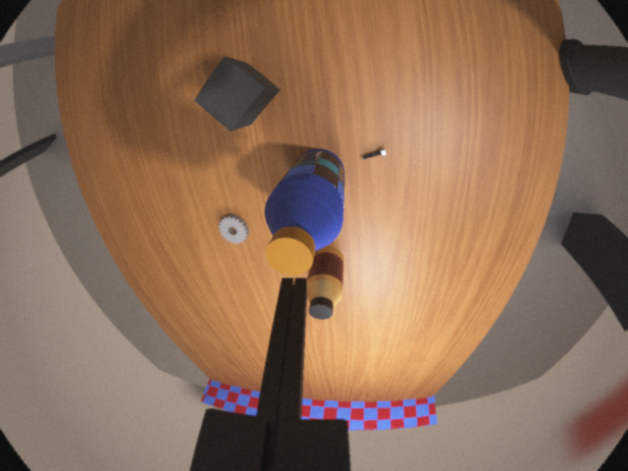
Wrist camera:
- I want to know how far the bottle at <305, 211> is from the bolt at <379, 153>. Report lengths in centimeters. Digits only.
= 14.9
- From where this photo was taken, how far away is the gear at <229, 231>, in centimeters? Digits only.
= 33.9
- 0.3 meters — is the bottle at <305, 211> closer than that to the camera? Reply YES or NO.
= YES.
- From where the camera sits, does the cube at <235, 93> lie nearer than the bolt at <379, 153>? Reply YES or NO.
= YES.
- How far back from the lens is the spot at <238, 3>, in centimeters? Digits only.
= 16.3
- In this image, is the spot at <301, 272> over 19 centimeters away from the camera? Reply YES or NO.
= NO.
